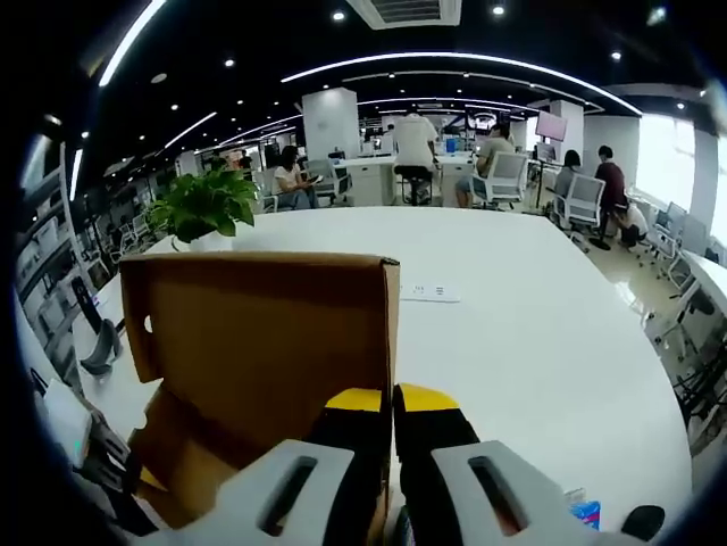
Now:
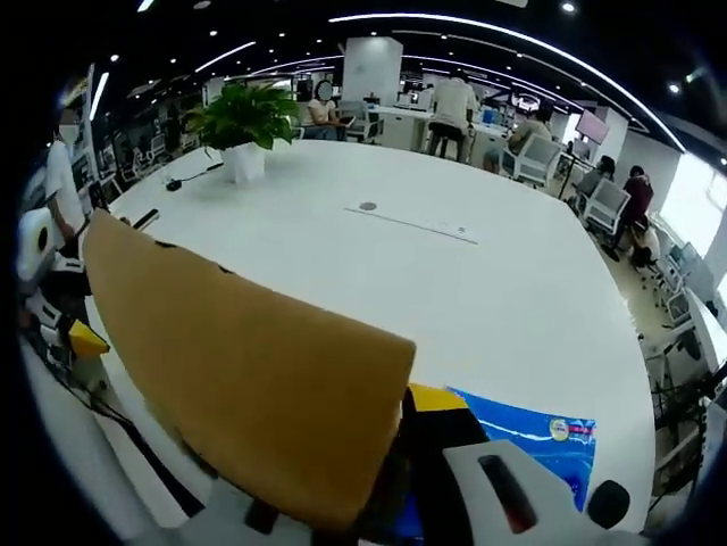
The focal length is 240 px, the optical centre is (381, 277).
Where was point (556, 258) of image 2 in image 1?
[548, 288]
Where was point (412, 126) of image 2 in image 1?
[380, 174]
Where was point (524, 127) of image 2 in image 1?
[486, 148]
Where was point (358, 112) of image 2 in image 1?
[325, 170]
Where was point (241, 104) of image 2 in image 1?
[197, 192]
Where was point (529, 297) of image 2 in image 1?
[526, 348]
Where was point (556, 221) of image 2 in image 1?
[540, 242]
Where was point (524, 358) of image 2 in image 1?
[529, 423]
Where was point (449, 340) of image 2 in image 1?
hidden
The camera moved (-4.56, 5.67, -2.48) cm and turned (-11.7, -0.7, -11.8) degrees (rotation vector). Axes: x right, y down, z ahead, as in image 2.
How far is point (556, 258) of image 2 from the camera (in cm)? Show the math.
Same point in image 1: (548, 288)
Lens distortion: too large to triangulate
Depth ~ 45.8 cm
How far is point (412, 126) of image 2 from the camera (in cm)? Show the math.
Same point in image 1: (380, 174)
Lens distortion: too large to triangulate
Depth ~ 260.7 cm
